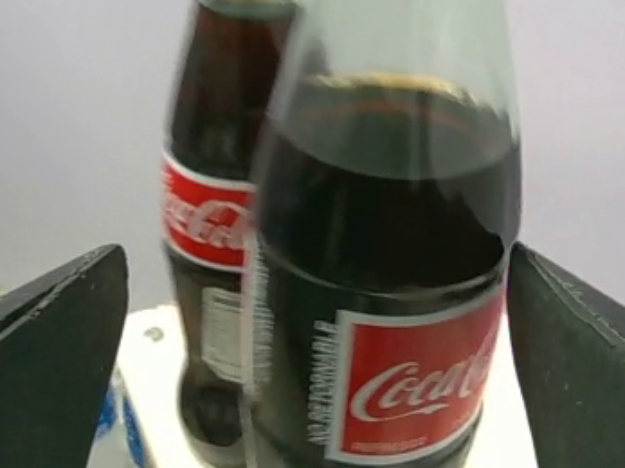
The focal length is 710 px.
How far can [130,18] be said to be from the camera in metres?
0.601

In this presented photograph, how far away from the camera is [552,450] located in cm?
11.8

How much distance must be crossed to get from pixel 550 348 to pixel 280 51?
0.131m

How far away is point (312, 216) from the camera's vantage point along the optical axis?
5.46 inches

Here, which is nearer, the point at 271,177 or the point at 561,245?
the point at 271,177

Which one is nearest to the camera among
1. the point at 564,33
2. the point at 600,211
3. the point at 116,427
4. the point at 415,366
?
the point at 415,366

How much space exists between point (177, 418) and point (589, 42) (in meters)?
0.319

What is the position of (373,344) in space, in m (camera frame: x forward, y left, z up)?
(0.147, -0.013, -0.022)

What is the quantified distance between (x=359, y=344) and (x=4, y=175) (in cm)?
76.5

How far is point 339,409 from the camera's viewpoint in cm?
16.0

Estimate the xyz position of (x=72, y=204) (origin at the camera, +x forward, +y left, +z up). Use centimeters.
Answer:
(77.3, 25.8, 3.3)

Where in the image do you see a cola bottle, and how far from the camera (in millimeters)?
[388,290], 140 millimeters

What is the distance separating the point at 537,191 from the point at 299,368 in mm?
366

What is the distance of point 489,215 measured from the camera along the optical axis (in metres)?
0.142

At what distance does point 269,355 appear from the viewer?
164 mm

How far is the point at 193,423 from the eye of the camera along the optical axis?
310 mm

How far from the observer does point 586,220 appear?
47.2cm

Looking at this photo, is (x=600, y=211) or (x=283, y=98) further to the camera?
(x=600, y=211)
